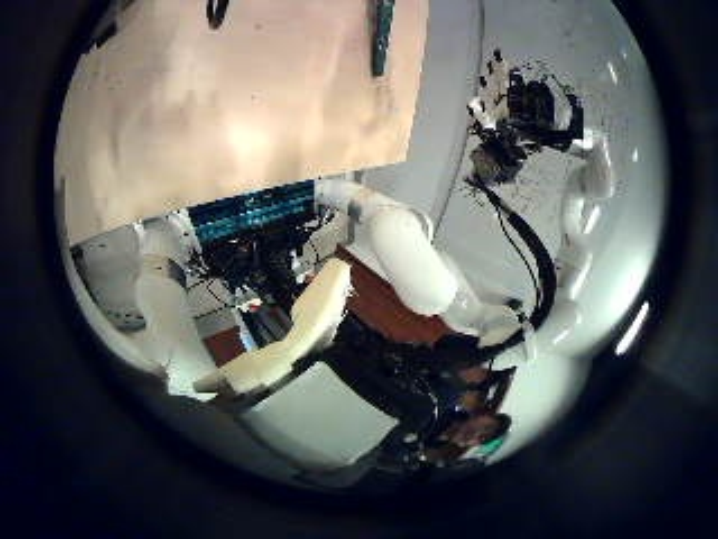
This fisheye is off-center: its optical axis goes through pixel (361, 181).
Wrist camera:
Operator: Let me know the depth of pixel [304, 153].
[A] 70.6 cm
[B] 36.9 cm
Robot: [B] 36.9 cm
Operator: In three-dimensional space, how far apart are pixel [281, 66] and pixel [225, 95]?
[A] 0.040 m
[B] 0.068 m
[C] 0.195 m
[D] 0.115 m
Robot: [D] 0.115 m
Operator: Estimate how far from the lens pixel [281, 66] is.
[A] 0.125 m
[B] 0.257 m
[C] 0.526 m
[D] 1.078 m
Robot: [B] 0.257 m
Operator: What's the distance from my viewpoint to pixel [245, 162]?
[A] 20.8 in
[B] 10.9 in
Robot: [B] 10.9 in
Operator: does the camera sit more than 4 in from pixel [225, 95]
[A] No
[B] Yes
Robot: [B] Yes
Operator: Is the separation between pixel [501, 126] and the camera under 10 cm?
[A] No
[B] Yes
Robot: [A] No
